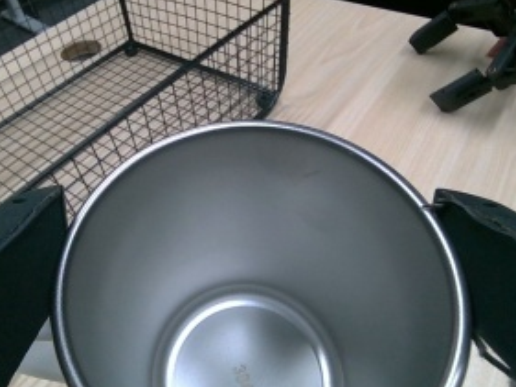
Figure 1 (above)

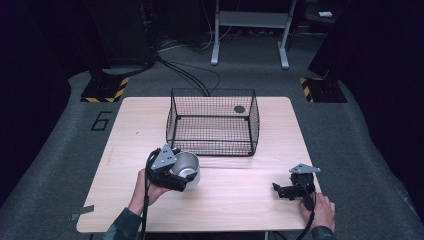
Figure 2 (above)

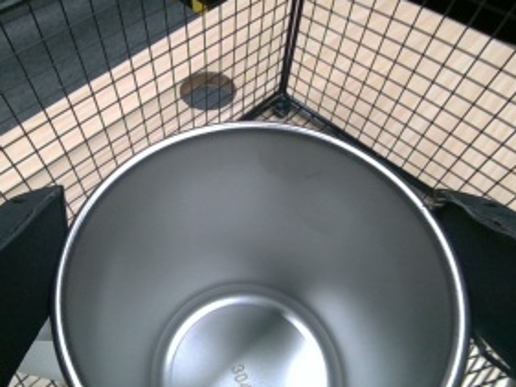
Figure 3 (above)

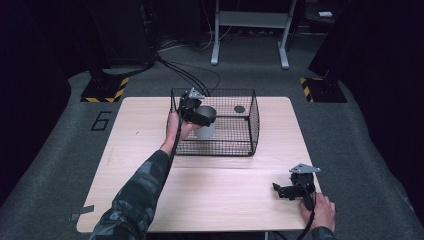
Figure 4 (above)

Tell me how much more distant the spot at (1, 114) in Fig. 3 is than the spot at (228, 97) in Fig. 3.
Around 76.4 centimetres, I think.

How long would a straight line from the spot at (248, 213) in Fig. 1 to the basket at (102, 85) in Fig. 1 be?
Roughly 34.8 centimetres in a straight line.

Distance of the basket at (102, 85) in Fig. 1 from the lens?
Somewhere near 40.1 centimetres.

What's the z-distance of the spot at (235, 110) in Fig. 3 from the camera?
It's about 33.2 centimetres away.

